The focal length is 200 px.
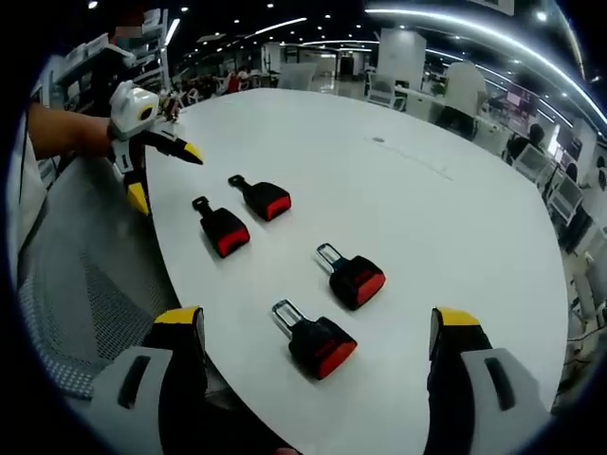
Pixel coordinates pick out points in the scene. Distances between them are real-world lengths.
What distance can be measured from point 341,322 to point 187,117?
1.21 metres

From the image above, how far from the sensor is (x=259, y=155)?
1.464ft

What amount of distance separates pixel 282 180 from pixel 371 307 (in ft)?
0.93

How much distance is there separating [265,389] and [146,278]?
229 mm

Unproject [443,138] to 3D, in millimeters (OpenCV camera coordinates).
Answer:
(590, -392, 677)

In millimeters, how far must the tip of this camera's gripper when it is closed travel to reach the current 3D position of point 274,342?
85

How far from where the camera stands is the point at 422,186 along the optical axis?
1.297ft

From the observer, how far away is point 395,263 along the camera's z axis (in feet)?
0.82

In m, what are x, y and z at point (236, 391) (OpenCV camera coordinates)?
(-0.070, 0.157, 0.137)

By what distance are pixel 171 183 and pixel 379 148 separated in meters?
0.56

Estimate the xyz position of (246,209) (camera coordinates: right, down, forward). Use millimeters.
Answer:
(-104, -30, 322)

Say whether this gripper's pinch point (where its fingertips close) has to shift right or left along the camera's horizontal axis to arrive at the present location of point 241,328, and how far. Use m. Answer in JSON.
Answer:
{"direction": "left", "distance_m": 0.076}

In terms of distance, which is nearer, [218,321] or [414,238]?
[218,321]

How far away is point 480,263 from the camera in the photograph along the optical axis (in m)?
0.24

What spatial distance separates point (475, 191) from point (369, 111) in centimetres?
56.5

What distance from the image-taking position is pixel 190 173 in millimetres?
409

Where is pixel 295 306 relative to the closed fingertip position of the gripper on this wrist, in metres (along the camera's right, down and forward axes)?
(-0.019, 0.024, 0.083)

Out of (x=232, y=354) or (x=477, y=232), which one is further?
(x=477, y=232)

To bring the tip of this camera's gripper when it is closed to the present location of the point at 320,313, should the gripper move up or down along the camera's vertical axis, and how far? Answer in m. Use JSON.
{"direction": "down", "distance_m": 0.030}

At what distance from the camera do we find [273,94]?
3.234 ft

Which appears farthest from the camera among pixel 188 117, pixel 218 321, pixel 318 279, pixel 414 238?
pixel 188 117

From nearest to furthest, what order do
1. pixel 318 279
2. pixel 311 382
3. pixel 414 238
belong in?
pixel 311 382
pixel 318 279
pixel 414 238

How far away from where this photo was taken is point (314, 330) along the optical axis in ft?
0.56

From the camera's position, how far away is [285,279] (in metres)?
0.23

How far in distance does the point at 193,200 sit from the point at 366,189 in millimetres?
337

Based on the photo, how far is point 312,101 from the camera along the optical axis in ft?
2.67

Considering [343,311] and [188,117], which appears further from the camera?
[188,117]
